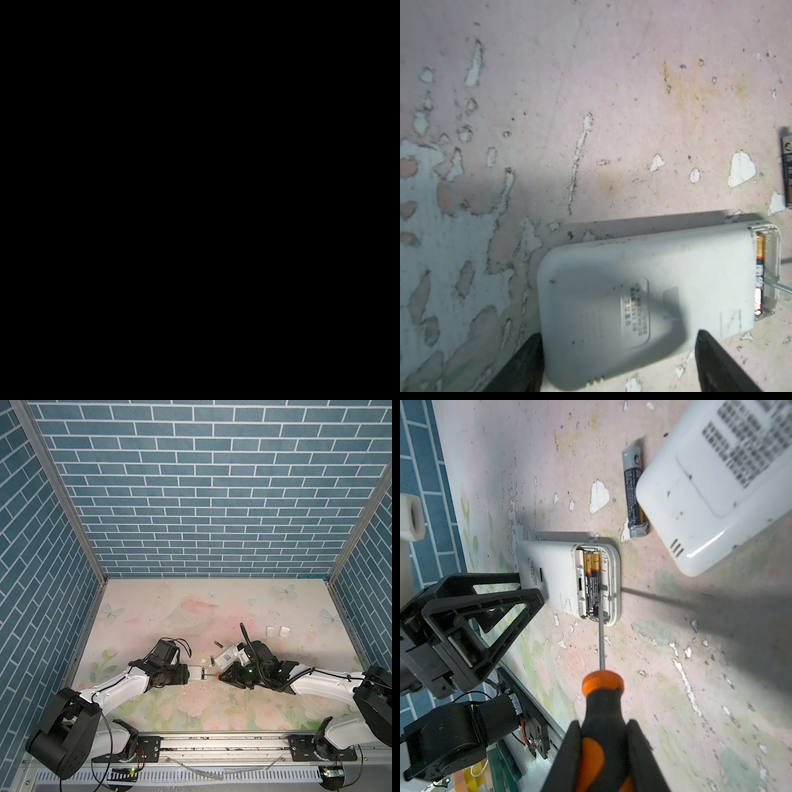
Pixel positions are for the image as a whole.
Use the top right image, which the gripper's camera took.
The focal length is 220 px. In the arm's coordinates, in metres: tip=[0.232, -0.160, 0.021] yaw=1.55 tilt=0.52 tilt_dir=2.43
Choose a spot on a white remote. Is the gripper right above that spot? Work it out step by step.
White remote: pixel (635, 288)
Where the gripper would land: (616, 341)
Offset right in the picture ~ 0.008 m
Offset up in the picture ~ 0.022 m
Picture right, in the arm's axes = (cos(yaw), sin(yaw)) = (cos(1.55), sin(1.55)) = (0.021, 1.000)
Picture up, in the arm's axes = (-sin(yaw), cos(yaw)) = (-1.000, 0.021)
Move = offset right * picture right + offset up * picture up = 0.008 * (0.021, 1.000) + 0.022 * (-1.000, 0.021) = (-0.022, 0.008) m
New position = tip + move = (0.232, -0.160) + (-0.022, 0.008) = (0.210, -0.152) m
Distance to move = sqrt((-0.022)**2 + 0.008**2) = 0.023 m
Lined up (within 0.02 m)? 0.023 >= 0.02, so no
